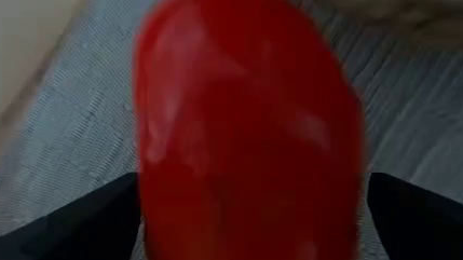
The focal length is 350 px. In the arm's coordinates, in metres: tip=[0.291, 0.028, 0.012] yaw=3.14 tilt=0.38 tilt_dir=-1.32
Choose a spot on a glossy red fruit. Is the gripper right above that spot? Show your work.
Glossy red fruit: at (248, 93)
Spot straight below the gripper: (261, 189)
Error right in the image ≈ -0.002 m
Error up in the image ≈ 0.028 m
Image right, in the arm's axes = (cos(yaw), sin(yaw)) = (cos(3.14), sin(3.14)) = (-1.000, 0.002)
Image up, in the arm's axes = (-sin(yaw), cos(yaw)) = (-0.002, -1.000)
Move = error right · image right + error up · image up = -0.002 · (-1.000, 0.002) + 0.028 · (-0.002, -1.000) = (0.002, -0.028) m
New position = tip + move = (0.291, 0.028) + (0.002, -0.028) = (0.293, 0.000) m
Distance to move = √(0.002² + (-0.028)²) = 0.028 m
Lined up (within 0.02 m)? 0.028 ≥ 0.02, so no
